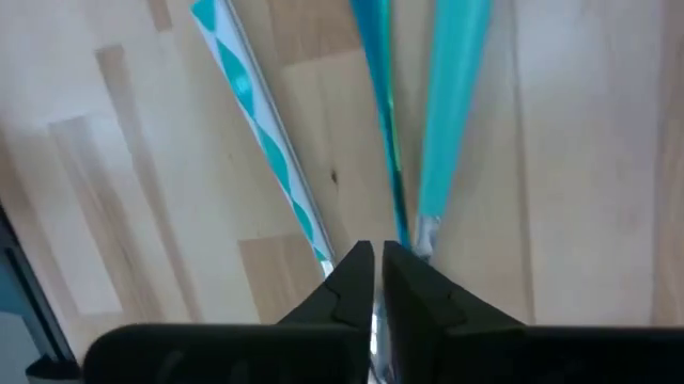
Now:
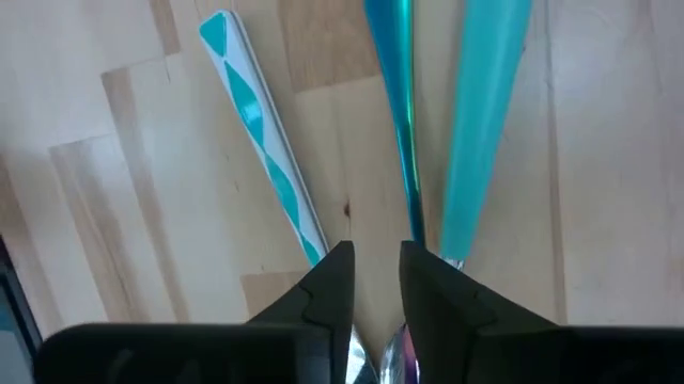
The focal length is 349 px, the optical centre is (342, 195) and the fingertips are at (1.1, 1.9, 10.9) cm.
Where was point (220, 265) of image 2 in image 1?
[218, 231]
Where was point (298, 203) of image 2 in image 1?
[288, 169]
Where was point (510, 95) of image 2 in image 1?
[476, 81]
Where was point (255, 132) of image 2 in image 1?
[247, 104]
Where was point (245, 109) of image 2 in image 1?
[236, 82]
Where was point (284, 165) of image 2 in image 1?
[274, 134]
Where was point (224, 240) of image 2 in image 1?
[221, 208]
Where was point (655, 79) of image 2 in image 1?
[607, 52]
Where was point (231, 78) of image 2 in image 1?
[222, 53]
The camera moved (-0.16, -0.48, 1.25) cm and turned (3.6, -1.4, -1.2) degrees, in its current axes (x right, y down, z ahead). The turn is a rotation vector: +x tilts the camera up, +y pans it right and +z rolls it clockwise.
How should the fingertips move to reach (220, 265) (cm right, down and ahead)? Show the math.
In image 1: (218, 231)
Lens distortion: small
Without the rotation = (218, 231) rotated by (-3.6, 1.4, 1.2) degrees = (226, 250)
Disparity in y = 250 − 265 = -15 px
Pixels from centre = 250 − 195 = 55 px
Depth = (focal length × move down − pixels from centre × move ahead) ÷ disparity = (349 × (-0.48) − 55 × 1.25) ÷ (-15) = (-167.52 − 68.75) ÷ (-15) = -236.27 ÷ (-15) = 15.8 cm
Right of the camera = (x − centre x) × depth ÷ focal length = (220 − 342) × 15.8 ÷ 349 = -5.5 cm
Down from the camera = (y − centre y) × depth ÷ focal length = (265 − 195) × 15.8 ÷ 349 = 3.2 cm
Offset = (right, down, depth) − fingertips = (-5.5, 3.2, 15.8) − (1.1, 1.9, 10.9) = (-6.6, 1.3, 4.9) cm
Would the fingertips close on that exact spot? no
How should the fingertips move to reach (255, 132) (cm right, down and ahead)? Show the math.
In image 1: (247, 104)
Lens distortion: small
Without the rotation = (247, 104) rotated by (-3.6, 1.4, 1.2) degrees = (259, 126)
Disparity in y = 126 − 132 = -6 px, too small to triangulate
Depth ≈ 13.2 cm
Right of the camera = (x − centre x) × depth ÷ focal length = (255 − 342) × 13.2 ÷ 349 = -3.3 cm
Down from the camera = (y − centre y) × depth ÷ focal length = (132 − 195) × 13.2 ÷ 349 = -2.4 cm
Offset = (right, down, depth) − fingertips = (-3.3, -2.4, 13.2) − (1.1, 1.9, 10.9) = (-4.4, -4.3, 2.3) cm
Would the fingertips close on that exact spot? no
